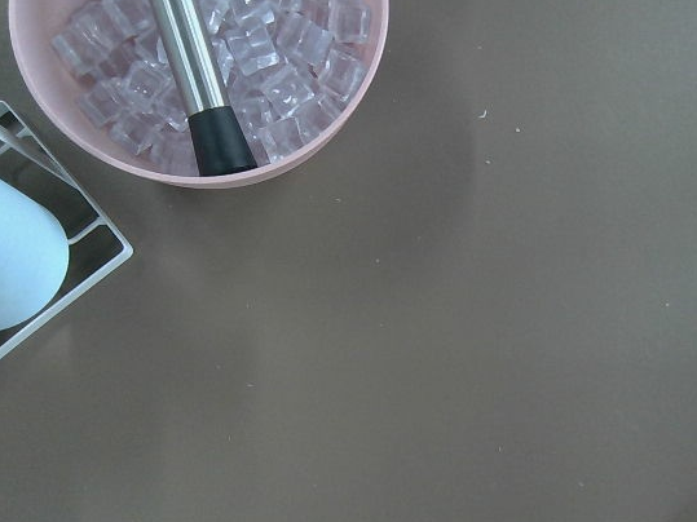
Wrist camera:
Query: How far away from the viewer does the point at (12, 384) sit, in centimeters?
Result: Around 37.5 centimeters.
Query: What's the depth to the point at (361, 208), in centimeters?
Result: Around 40.3 centimeters.
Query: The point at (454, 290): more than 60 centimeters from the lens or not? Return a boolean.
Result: False
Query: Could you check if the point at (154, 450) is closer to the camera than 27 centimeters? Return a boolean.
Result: False
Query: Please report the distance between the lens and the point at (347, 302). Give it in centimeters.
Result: Around 39.1 centimeters.
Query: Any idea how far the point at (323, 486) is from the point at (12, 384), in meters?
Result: Around 0.202 meters.
